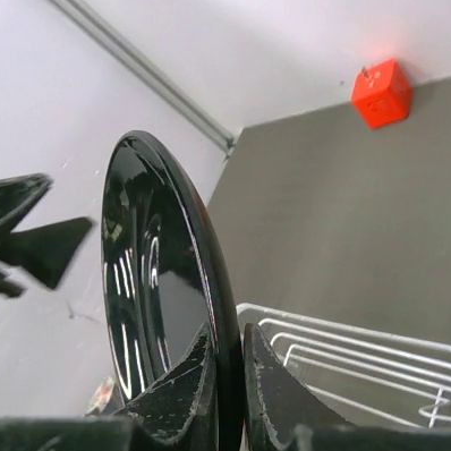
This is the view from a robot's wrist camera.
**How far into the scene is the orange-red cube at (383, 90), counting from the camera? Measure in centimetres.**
58.8cm

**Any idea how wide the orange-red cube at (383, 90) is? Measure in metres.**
0.082m

